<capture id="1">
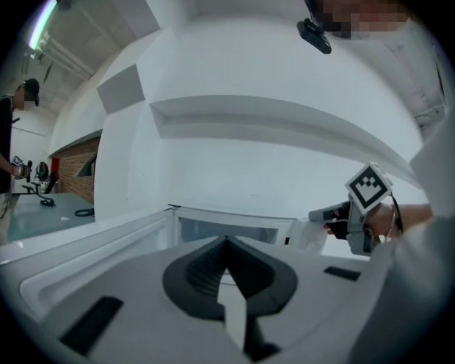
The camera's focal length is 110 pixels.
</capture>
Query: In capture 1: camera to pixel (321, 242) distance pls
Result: Around 22.2cm.
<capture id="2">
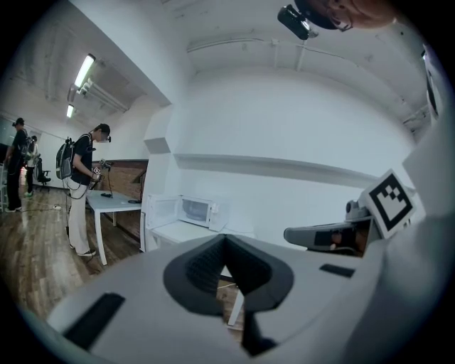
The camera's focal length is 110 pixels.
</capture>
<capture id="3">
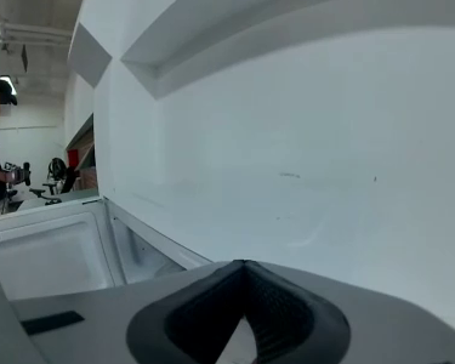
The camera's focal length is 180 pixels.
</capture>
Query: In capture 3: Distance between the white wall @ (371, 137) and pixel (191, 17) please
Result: approx 54.4cm
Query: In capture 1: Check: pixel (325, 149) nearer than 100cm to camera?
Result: Yes.
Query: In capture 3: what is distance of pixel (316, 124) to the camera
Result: I'd estimate 33.0cm.
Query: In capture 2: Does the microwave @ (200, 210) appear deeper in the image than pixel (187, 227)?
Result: Yes.
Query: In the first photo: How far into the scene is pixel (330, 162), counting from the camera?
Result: Pixel (330, 162) sits about 53.3cm away.
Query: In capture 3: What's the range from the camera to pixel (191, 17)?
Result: I'd estimate 39.9cm.
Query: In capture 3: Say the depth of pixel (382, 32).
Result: I'd say 20.3cm.
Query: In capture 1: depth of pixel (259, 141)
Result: Close to 56.6cm.
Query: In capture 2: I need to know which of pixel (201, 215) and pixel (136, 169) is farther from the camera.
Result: Pixel (136, 169), it's more distant.
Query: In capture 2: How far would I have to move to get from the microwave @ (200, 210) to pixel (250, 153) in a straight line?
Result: Around 75.3cm, point to point.
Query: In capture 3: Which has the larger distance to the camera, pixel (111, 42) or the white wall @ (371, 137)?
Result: Looks like pixel (111, 42).
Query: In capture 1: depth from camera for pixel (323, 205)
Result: Maybe 52.7cm.
